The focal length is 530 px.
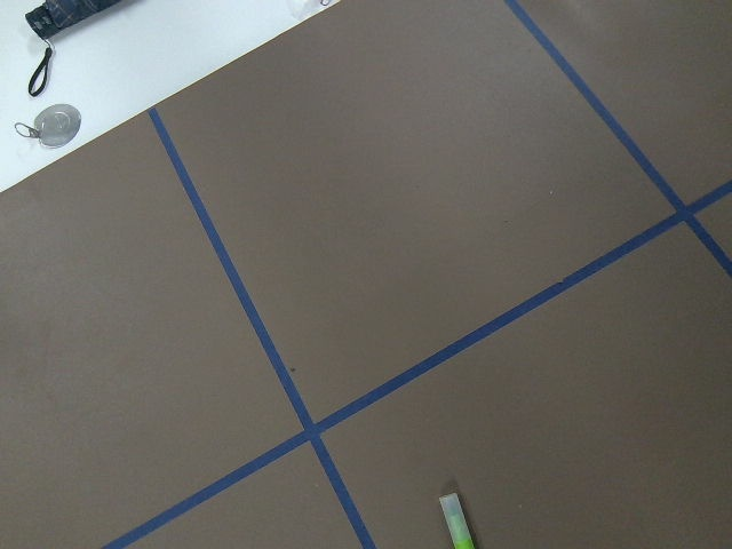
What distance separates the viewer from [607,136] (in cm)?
52.4

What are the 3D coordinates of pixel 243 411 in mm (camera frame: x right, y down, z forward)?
(-115, 126, 499)

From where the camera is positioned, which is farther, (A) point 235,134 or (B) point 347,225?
(A) point 235,134

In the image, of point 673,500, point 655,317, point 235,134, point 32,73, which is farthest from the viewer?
point 32,73

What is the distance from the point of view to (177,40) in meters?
0.741

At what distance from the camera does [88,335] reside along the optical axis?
21.11 inches

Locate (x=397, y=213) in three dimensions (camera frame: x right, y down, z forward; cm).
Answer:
(3.1, -6.3, 53.0)

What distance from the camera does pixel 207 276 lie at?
1.763ft

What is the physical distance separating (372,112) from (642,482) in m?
0.429

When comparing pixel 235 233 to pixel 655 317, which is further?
pixel 235 233

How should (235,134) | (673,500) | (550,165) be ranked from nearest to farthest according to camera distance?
(673,500) → (550,165) → (235,134)

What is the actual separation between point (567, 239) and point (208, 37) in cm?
55.8

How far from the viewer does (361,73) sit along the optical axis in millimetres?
575

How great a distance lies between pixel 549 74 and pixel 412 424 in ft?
1.243

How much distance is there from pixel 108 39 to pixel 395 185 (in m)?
0.517

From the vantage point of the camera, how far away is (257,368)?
1.664 ft

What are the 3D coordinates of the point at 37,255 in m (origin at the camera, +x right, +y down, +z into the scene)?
(-0.352, -0.023, 0.567)

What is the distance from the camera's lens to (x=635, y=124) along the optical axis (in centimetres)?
52.3

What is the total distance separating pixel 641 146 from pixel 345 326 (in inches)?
13.23

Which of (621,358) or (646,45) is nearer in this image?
(621,358)

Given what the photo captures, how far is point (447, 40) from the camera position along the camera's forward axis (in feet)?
1.877

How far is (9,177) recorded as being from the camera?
718 mm

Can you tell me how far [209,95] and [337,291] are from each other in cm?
27.1
